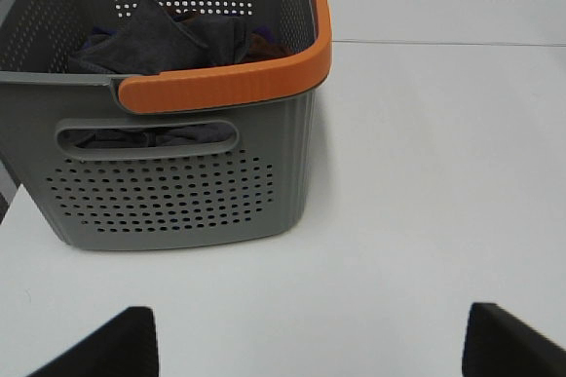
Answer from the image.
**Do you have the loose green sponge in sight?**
no

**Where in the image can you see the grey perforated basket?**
(185, 185)

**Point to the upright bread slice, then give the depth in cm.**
The camera can't see the upright bread slice from here.

